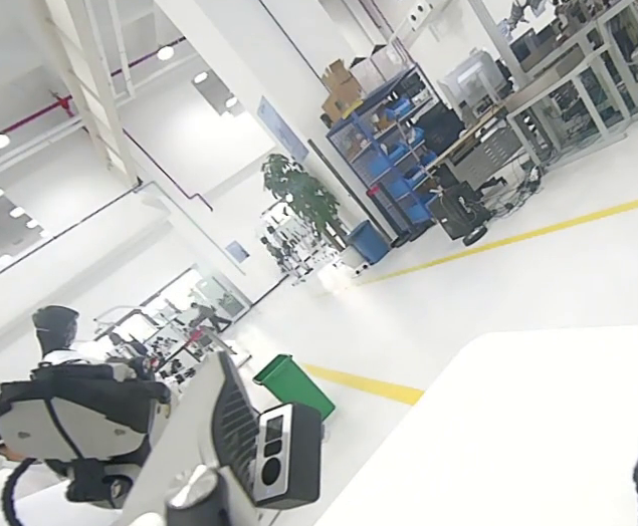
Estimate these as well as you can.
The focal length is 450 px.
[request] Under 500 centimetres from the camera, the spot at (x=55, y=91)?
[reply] No.
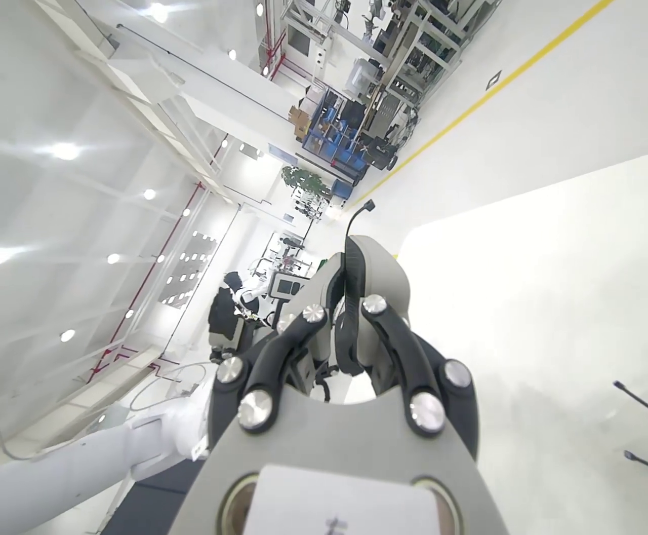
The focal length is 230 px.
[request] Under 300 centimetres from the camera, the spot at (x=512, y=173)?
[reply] Yes.
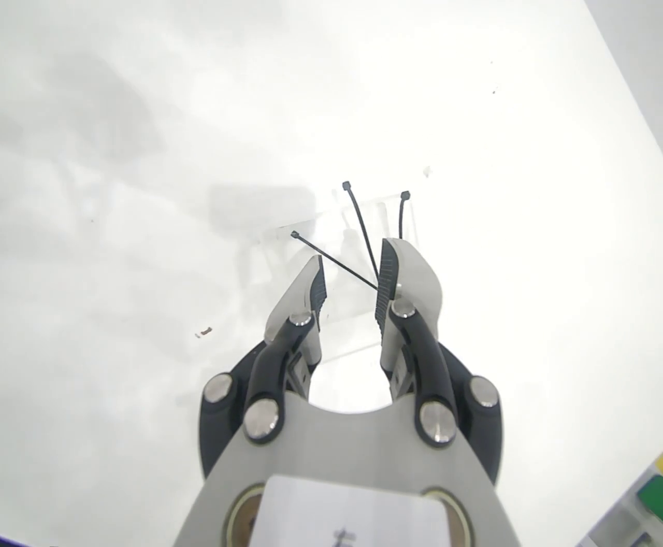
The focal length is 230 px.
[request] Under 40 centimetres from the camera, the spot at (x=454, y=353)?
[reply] Yes.
